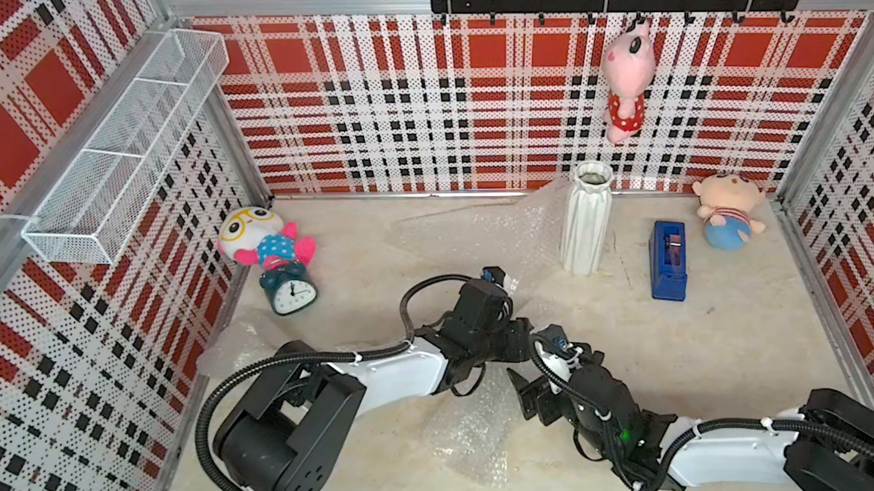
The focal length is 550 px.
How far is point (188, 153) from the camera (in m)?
1.01
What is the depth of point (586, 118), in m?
1.15
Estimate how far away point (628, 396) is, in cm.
65.9
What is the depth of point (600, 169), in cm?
96.2
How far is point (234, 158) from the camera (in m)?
1.14
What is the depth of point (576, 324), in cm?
102.9
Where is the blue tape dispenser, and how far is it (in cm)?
(670, 279), 102.2 cm
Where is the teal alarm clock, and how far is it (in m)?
(290, 288), 1.017 m
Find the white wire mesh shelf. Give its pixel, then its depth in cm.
(107, 186), 72.9 cm
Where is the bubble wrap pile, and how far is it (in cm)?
(521, 237), 110.1 cm
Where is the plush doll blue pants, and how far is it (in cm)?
(729, 205), 113.8 cm
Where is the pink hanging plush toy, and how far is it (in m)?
(627, 83), 0.939 m
